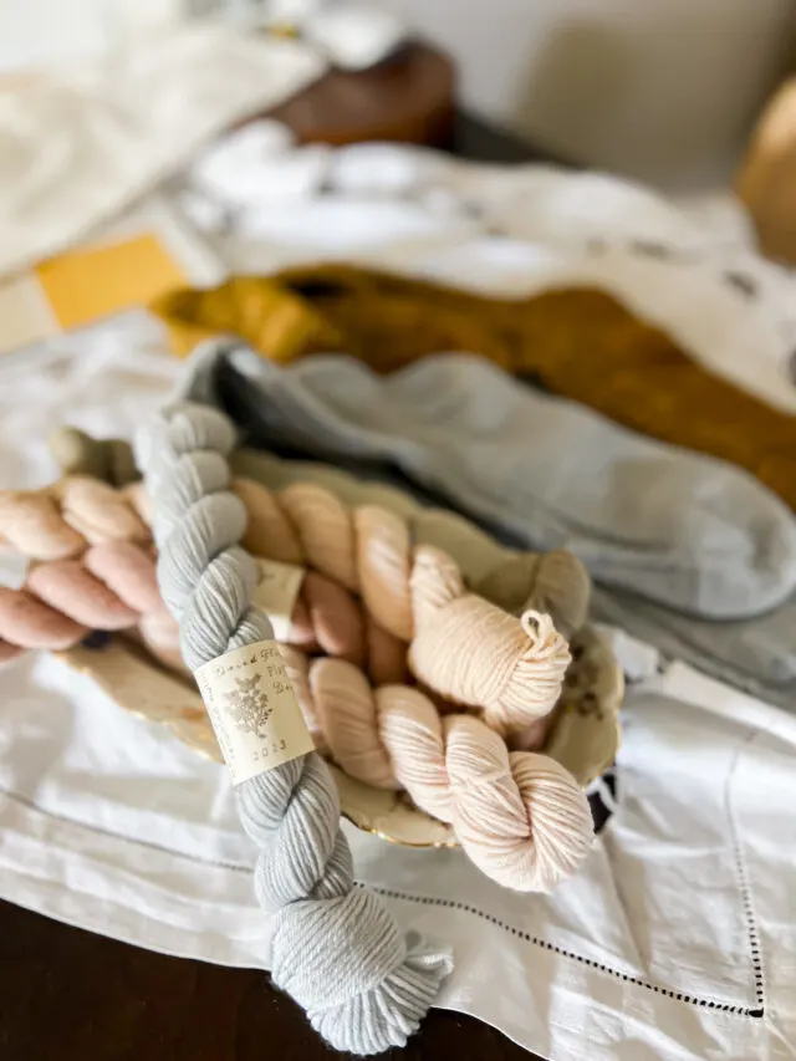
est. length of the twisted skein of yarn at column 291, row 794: 212 millimeters
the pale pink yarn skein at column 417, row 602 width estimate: 35 millimeters
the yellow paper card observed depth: 739 millimeters
